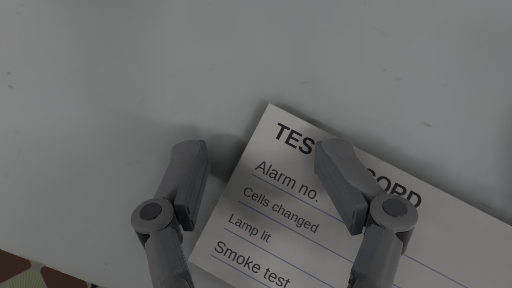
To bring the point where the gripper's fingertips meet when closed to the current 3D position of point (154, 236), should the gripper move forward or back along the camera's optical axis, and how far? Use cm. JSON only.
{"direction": "back", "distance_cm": 3.3}

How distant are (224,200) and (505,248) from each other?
11.5cm

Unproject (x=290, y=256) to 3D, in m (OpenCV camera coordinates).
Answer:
(0.014, 0.047, 0.127)

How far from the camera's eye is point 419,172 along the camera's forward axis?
13.2 cm

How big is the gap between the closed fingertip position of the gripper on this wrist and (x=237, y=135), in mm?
25

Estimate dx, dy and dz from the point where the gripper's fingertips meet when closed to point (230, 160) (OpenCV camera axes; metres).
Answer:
(-0.016, 0.000, 0.018)

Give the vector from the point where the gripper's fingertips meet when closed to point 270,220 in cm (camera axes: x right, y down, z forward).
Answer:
(0.1, 2.5, 0.8)

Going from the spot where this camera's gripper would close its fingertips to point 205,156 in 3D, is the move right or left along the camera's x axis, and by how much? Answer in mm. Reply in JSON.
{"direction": "left", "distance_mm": 25}

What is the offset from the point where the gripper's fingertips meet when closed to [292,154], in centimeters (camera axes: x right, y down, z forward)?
(1.1, -0.3, 0.8)

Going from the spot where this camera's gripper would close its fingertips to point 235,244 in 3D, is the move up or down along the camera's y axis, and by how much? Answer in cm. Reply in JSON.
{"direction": "down", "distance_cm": 3.5}

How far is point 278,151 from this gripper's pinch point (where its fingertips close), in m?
0.010

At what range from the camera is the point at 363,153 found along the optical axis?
0.126 m

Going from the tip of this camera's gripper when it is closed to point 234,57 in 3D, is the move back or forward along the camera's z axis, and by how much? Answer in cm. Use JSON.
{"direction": "forward", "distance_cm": 1.8}

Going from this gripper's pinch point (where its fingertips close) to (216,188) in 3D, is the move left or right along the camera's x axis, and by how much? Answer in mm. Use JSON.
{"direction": "left", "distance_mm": 22}

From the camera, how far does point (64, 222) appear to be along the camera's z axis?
0.142 metres

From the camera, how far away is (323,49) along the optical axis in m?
0.135

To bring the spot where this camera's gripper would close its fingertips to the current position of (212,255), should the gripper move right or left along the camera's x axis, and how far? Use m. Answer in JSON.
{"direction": "left", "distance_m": 0.023}

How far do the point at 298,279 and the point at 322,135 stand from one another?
0.061 m

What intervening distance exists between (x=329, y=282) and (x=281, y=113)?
0.073 metres

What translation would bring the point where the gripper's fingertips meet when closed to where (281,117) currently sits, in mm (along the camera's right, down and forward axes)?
(6, -19, 8)
